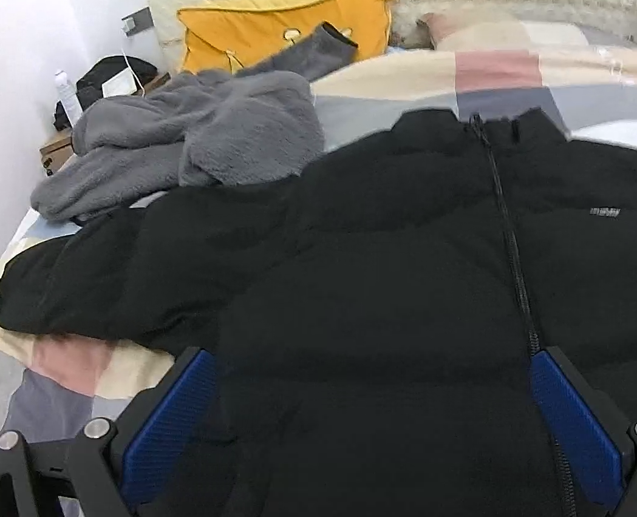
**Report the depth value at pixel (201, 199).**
around 39.0cm

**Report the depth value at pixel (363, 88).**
around 63.5cm

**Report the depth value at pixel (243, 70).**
around 79.8cm

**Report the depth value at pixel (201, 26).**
around 90.3cm

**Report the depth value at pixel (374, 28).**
around 80.4cm

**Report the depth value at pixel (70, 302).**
around 36.1cm

